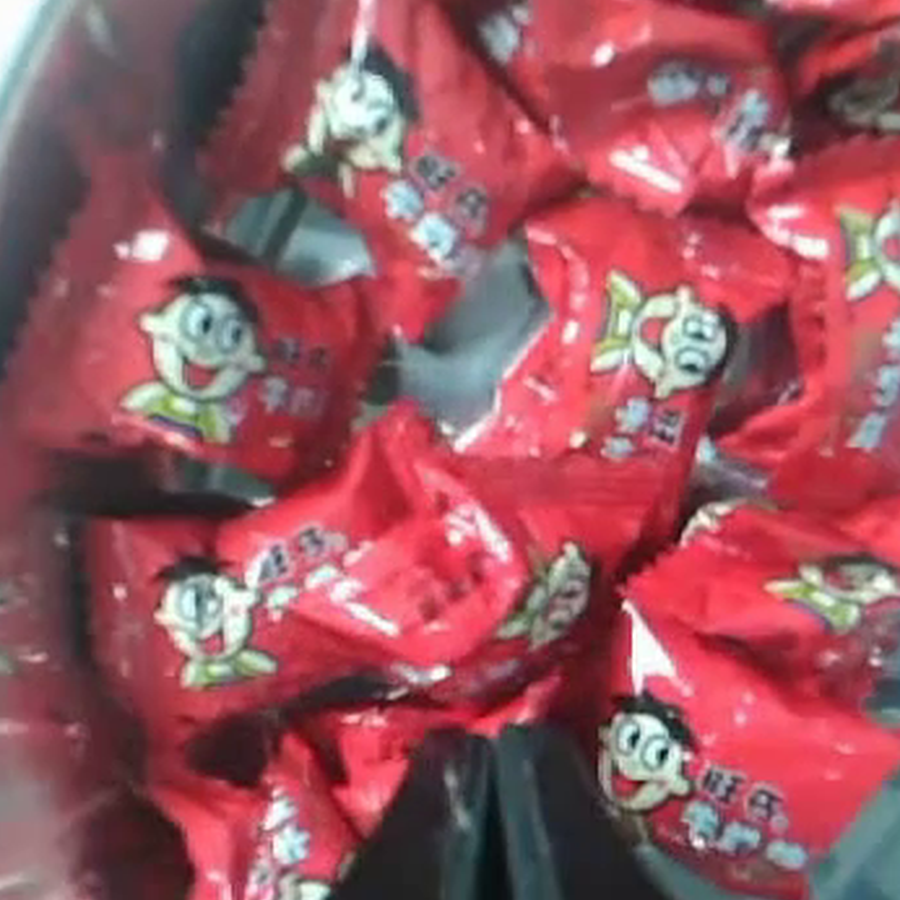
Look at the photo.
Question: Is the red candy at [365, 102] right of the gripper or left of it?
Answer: The answer is left.

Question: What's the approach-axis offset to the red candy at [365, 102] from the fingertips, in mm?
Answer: Approximately 29 mm.

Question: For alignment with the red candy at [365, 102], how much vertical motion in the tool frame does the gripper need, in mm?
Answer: Jog 63 mm up.

